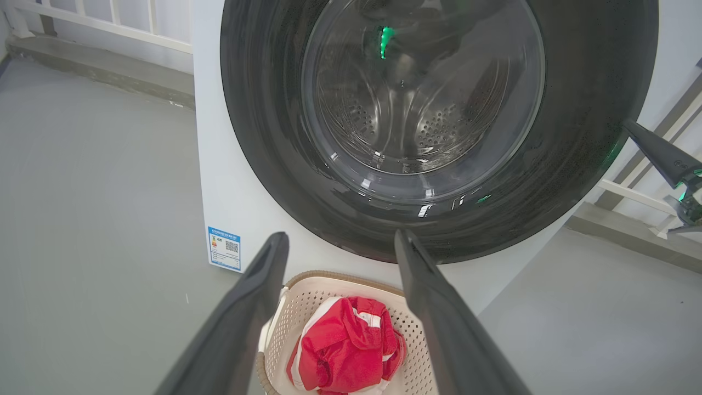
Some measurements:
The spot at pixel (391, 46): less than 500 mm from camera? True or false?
True
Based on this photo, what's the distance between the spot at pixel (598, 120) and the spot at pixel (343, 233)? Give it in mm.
352 mm
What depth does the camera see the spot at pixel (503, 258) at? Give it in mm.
449 mm
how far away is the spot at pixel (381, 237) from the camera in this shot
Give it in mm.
419 mm
